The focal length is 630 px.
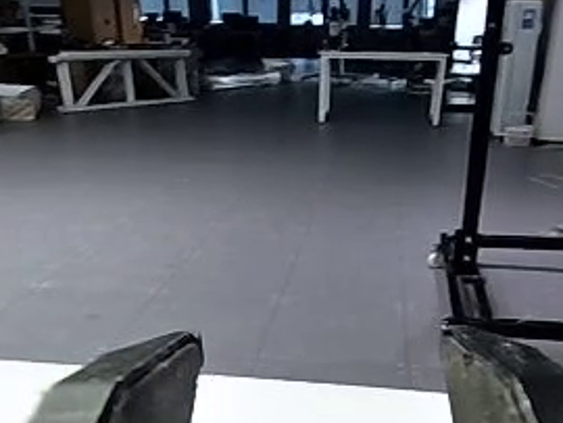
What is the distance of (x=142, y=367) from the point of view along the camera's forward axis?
7.9 centimetres

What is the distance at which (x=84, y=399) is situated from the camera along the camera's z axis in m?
0.070

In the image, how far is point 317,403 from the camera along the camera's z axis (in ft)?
1.495

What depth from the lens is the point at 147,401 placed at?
77 mm
